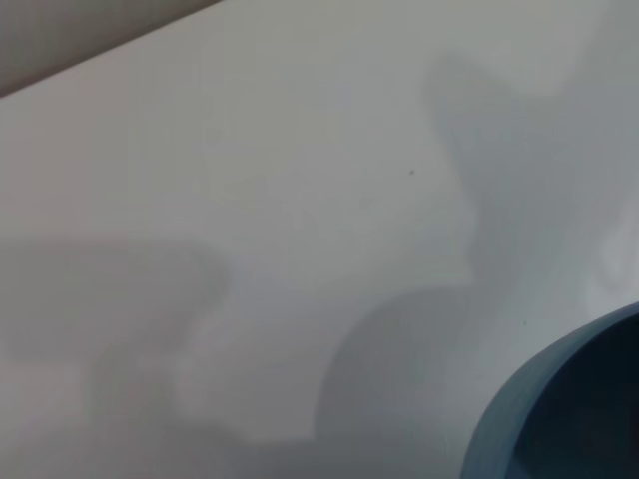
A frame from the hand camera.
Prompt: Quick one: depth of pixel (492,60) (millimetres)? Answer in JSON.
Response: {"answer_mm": 362}

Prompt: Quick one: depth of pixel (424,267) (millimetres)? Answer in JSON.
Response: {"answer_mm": 293}

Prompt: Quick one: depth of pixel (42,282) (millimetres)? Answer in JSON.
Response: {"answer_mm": 252}

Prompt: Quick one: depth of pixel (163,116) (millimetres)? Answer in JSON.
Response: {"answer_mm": 298}

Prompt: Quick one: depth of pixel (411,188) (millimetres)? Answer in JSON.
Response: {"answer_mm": 311}

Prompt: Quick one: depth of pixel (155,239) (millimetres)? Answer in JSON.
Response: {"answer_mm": 269}

